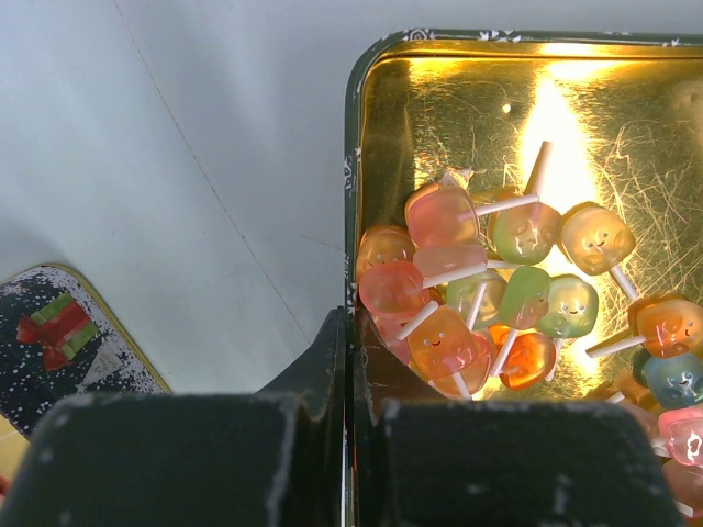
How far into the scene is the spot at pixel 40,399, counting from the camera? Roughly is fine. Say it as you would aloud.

twelve centimetres

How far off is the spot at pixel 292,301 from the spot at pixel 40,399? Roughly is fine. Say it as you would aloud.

eight centimetres

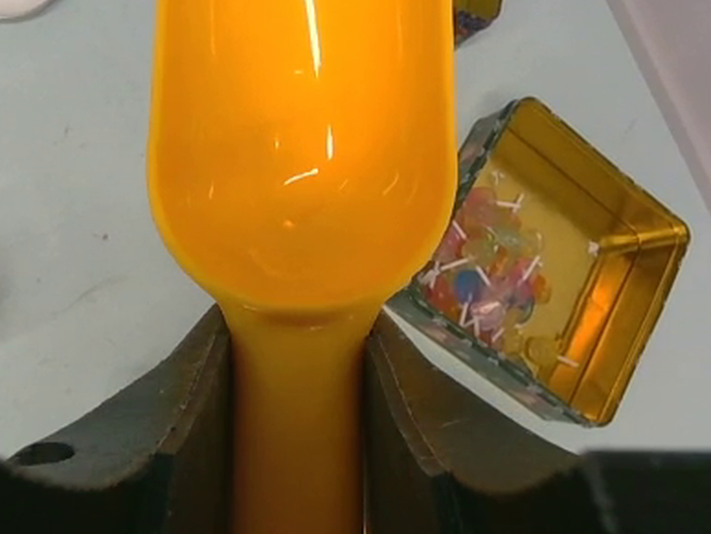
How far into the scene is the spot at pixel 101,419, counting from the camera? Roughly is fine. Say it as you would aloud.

nine centimetres

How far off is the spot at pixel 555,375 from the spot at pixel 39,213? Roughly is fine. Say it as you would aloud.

thirty-seven centimetres

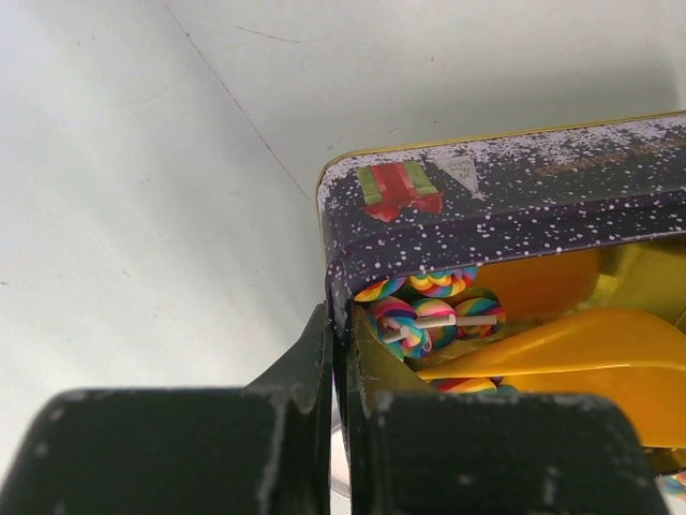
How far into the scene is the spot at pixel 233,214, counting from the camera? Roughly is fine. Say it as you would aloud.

twenty-two centimetres

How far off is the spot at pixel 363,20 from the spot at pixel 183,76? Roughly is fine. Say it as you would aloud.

eight centimetres

